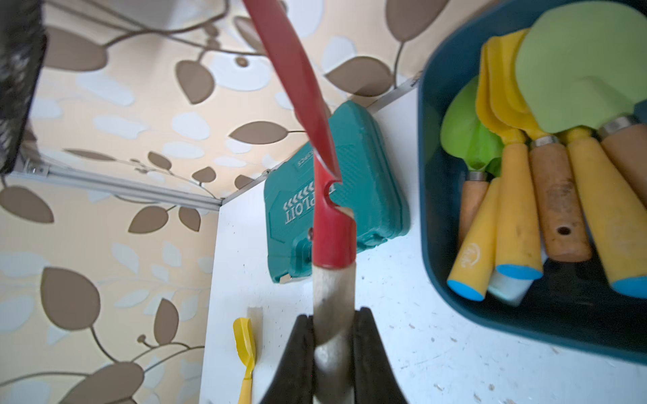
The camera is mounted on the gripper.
**Locate the yellow shovel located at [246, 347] in 3D relative to the camera. Output x, y, z in cm, where the axes are x right, y up, z backward.**
(-16.0, -27.2, -44.0)

**Determine the 3D coordinates of the pale wooden handle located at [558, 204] in the camera frame, defined as x right, y up, z backward, and express them in cm.**
(15.9, -0.4, -15.7)

